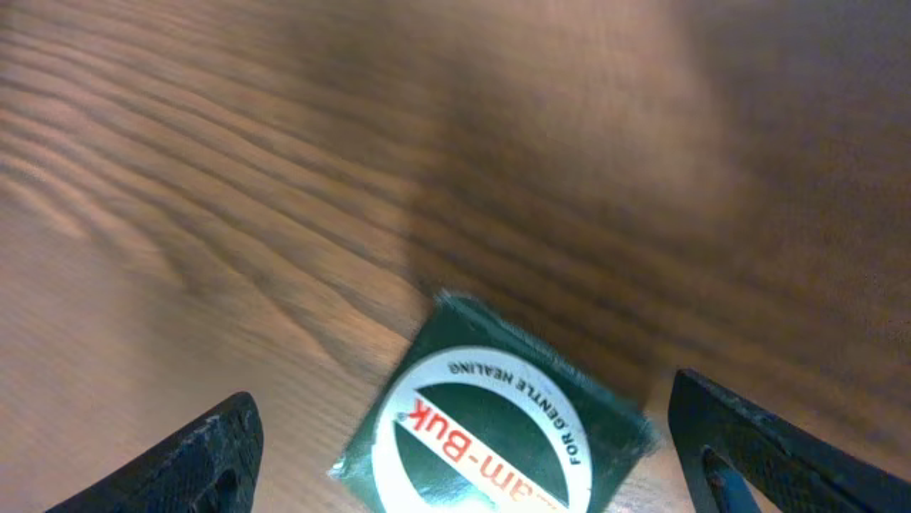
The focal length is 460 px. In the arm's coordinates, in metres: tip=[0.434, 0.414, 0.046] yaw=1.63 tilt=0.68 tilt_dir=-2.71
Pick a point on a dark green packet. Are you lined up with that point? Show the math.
Dark green packet: at (494, 433)
Where the gripper would land if lowered vertically: (477, 410)
Error right in the image ≈ 0.004 m
Error up in the image ≈ -0.006 m
Image right, in the arm's axes = (cos(yaw), sin(yaw)) = (cos(1.63), sin(1.63)) = (-0.059, 0.998)
Image up, in the arm's axes = (-sin(yaw), cos(yaw)) = (-0.998, -0.059)
Move = error right * image right + error up * image up = 0.004 * (-0.059, 0.998) + (-0.006) * (-0.998, -0.059) = (0.006, 0.004) m
Goal = tip + move = (0.434, 0.414) + (0.006, 0.004) = (0.440, 0.418) m
Distance to move = sqrt(0.006^2 + 0.004^2) = 0.007 m
Lined up (within 0.02 m)? 0.007 < 0.02, so yes
